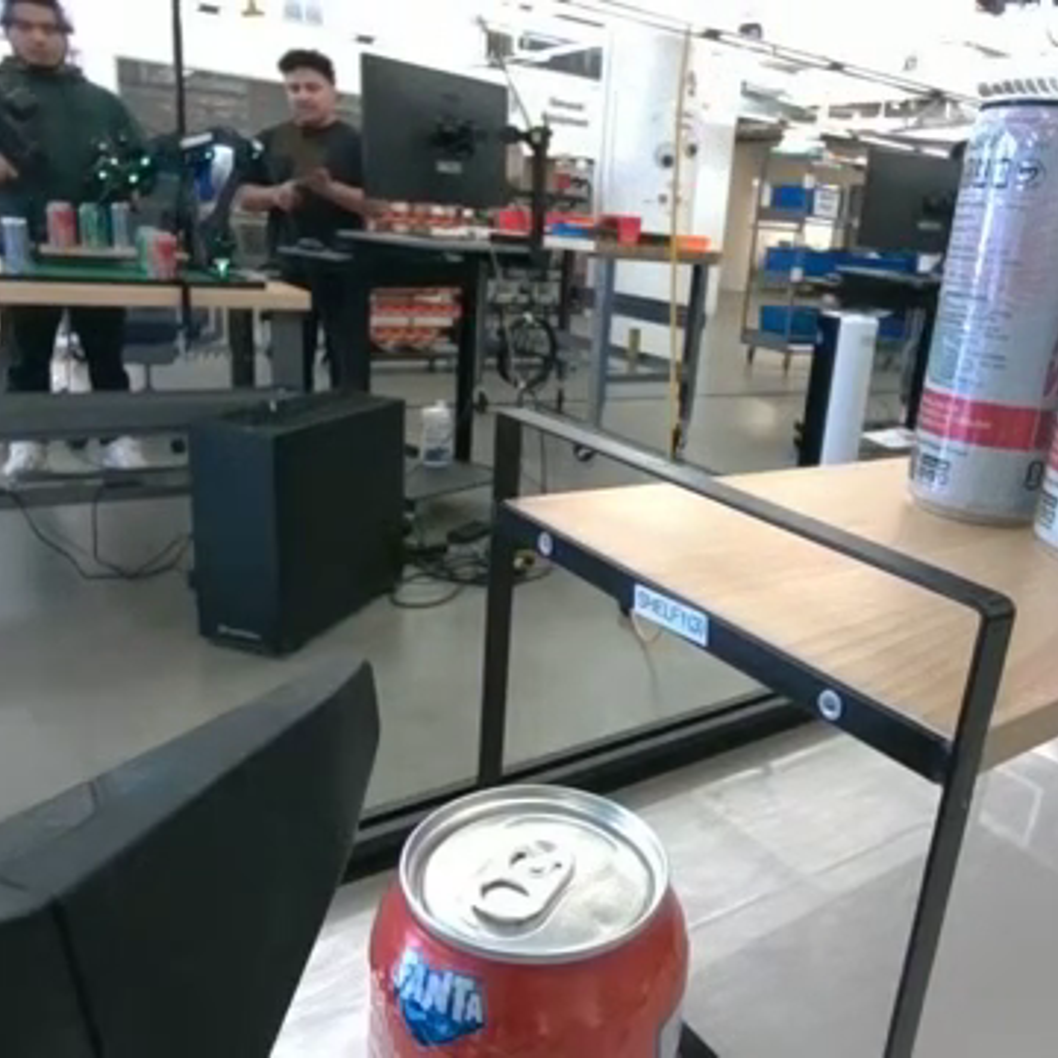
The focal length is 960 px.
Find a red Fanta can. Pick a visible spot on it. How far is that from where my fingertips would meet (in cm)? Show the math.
Where the fingertips would meet: pixel (737, 706), depth ≈ 11.0 cm
Red Fanta can: pixel (524, 927), depth ≈ 17.7 cm
Forward = object depth - fingertip depth = 17.7 - 11.0 = 6.7 cm
Right of the fingertips ≈ -3.3 cm
Down from the fingertips ≈ 5.3 cm
Distance = √(forward² + right² + down²) = √(6.7² + (-3.3)² + 5.3²) = 9.2 cm
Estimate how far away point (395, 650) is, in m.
2.496
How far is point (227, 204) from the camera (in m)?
2.606
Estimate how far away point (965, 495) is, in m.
0.386
